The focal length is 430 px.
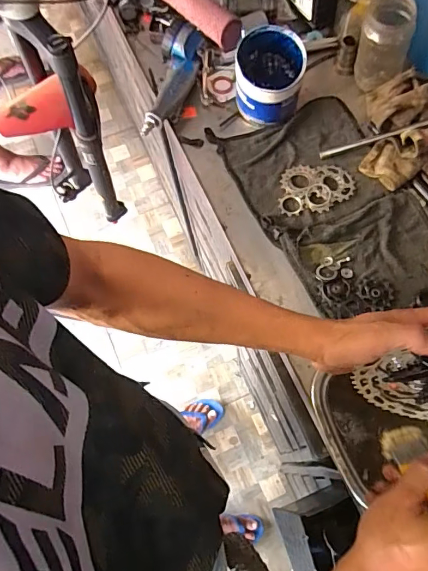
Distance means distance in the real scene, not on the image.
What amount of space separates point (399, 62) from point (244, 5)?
28.2 cm

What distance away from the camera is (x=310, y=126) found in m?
0.724

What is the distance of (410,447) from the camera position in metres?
0.417

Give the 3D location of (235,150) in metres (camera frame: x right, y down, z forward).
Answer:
(0.041, -0.205, 0.723)

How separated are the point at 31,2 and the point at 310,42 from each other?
1.401ft

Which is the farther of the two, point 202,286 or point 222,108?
point 222,108

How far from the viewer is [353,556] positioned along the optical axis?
32.3cm

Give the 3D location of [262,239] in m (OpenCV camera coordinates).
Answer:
(0.077, -0.061, 0.651)

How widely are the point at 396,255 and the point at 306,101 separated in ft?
1.007

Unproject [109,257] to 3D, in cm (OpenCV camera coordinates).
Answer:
(-9.0, -2.0, 41.0)

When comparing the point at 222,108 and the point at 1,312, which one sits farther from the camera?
the point at 222,108

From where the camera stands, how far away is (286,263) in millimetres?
639

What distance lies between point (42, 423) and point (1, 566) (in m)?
0.074

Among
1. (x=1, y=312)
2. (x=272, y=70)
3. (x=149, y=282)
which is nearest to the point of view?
(x=1, y=312)

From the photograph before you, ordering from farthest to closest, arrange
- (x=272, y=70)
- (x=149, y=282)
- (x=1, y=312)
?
1. (x=272, y=70)
2. (x=149, y=282)
3. (x=1, y=312)

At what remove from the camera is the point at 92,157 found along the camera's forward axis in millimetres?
958

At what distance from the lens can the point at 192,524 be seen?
0.359m

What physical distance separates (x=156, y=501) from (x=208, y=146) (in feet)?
1.813

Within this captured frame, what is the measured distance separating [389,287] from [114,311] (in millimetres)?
394

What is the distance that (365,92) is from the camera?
73.1 centimetres

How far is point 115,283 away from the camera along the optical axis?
0.410 m

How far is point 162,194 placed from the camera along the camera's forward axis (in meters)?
1.704
